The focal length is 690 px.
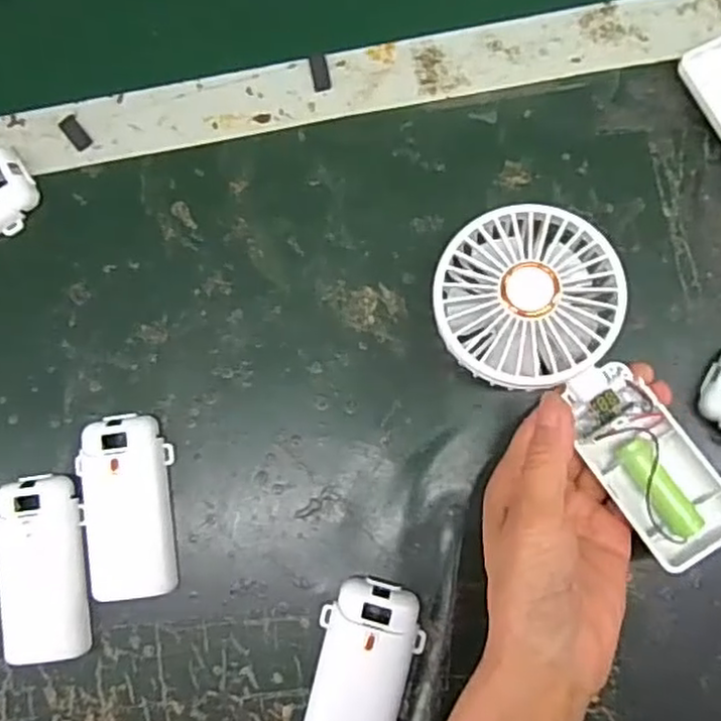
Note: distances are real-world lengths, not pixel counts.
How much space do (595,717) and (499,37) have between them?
36.2cm

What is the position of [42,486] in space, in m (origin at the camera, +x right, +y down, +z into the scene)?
(-0.169, 0.067, 0.364)

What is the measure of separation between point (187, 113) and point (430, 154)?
14.1cm

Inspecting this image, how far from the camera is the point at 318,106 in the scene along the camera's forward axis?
1.282 ft

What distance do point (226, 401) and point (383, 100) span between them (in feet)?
0.620

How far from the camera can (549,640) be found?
0.278 metres

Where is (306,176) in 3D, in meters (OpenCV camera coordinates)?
(-0.031, -0.102, 0.385)

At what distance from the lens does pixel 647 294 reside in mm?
367

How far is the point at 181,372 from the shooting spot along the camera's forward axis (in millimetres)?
377

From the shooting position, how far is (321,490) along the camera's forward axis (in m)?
0.363

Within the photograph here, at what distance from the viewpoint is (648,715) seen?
0.338m

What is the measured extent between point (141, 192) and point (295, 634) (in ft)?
0.840

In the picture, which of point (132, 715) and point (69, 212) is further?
point (69, 212)

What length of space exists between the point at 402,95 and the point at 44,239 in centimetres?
21.9

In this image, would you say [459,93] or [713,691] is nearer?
[713,691]

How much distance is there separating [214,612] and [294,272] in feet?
0.608

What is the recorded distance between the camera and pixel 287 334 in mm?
377

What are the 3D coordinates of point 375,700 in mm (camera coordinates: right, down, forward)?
(7, 164, 334)

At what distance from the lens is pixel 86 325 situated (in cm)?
38.3

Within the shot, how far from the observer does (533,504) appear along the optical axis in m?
0.286
